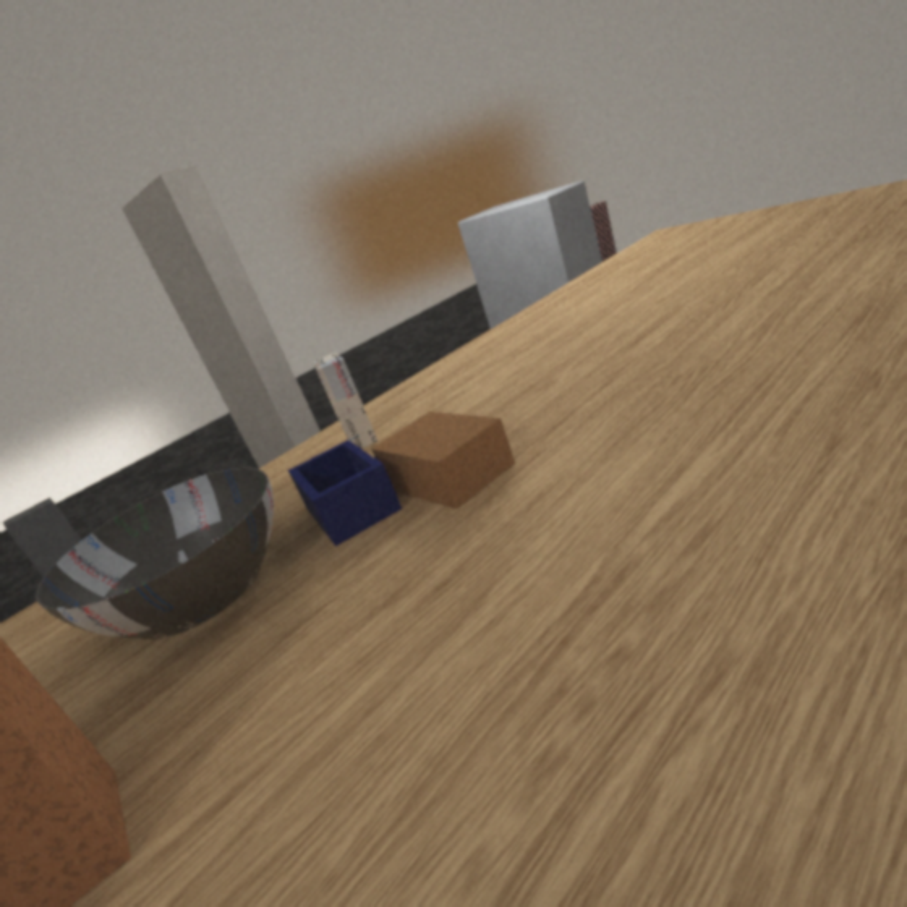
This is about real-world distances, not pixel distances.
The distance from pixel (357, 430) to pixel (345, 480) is 0.175 meters.
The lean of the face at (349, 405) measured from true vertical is 0 degrees.
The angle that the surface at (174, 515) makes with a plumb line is 25 degrees.
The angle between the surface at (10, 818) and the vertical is 0 degrees.
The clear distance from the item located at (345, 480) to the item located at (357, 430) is 0.082 meters.
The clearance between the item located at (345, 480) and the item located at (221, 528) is 0.022 meters.
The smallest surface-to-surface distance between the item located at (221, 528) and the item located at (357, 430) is 0.132 meters.
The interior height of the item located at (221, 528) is 0.056 meters.
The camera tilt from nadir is 67 degrees.
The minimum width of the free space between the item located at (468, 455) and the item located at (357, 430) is 0.110 meters.
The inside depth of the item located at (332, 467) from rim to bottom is 0.036 meters.
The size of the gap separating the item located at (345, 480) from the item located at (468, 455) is 0.005 meters.
